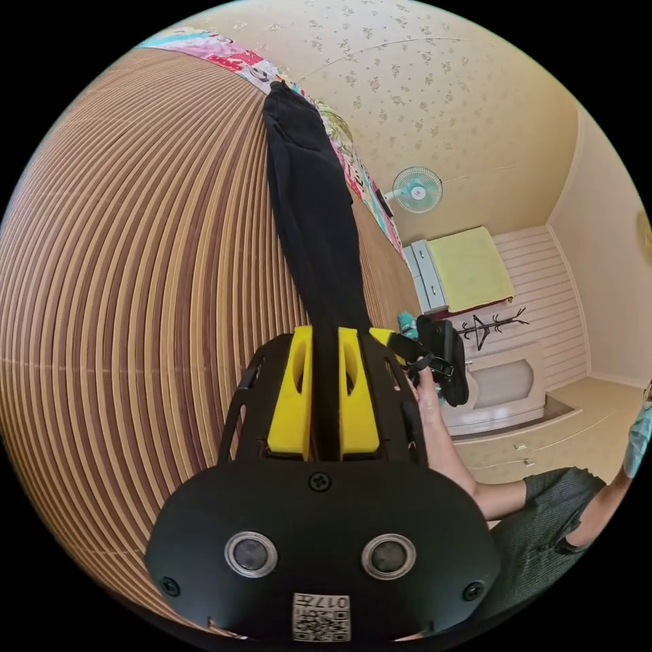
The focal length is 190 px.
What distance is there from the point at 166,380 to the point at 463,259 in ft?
9.649

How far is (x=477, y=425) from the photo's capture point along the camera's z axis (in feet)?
6.910

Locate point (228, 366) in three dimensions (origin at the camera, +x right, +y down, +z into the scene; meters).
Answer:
(-0.083, 0.027, 0.146)

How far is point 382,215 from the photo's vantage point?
1.103m

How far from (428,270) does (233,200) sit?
2.558 m

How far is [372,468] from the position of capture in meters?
0.049

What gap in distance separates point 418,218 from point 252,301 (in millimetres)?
2426

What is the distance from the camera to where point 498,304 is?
78.98 inches

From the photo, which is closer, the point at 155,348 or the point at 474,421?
the point at 155,348

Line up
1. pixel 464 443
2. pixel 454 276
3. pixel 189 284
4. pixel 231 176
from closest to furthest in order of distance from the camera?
pixel 189 284, pixel 231 176, pixel 464 443, pixel 454 276

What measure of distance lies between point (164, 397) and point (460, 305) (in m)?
2.733

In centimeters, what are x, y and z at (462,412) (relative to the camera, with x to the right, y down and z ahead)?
(197.3, 116.6, 227.9)

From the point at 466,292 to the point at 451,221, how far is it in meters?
0.935

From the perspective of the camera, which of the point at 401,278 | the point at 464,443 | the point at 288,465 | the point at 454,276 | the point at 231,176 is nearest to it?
the point at 288,465

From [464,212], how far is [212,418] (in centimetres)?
283.0

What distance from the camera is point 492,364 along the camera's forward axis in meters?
2.076

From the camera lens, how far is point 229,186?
169mm

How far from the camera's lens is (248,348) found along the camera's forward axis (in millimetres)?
164

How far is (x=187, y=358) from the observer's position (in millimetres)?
117

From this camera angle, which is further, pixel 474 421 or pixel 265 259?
pixel 474 421

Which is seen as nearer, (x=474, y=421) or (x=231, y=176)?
(x=231, y=176)

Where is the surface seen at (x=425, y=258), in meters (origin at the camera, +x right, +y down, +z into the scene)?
(1.280, -0.986, 2.228)

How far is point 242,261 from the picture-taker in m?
0.174
